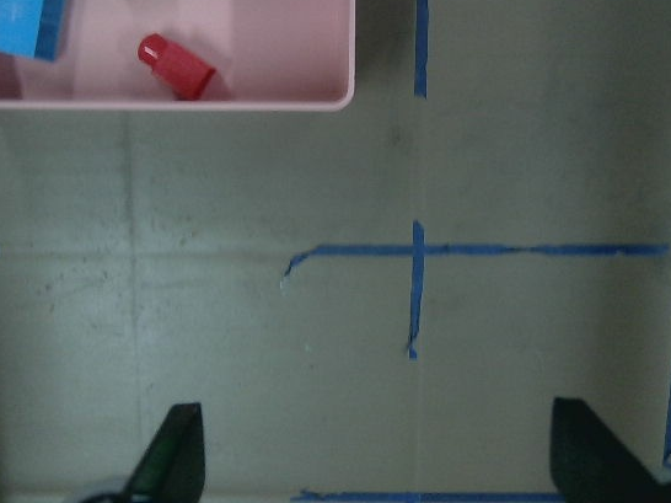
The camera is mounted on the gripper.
* **the red block at pixel (x=177, y=67) real width:** 3.0 cm
* **camera range to the red block at pixel (x=177, y=67):** 45.2 cm
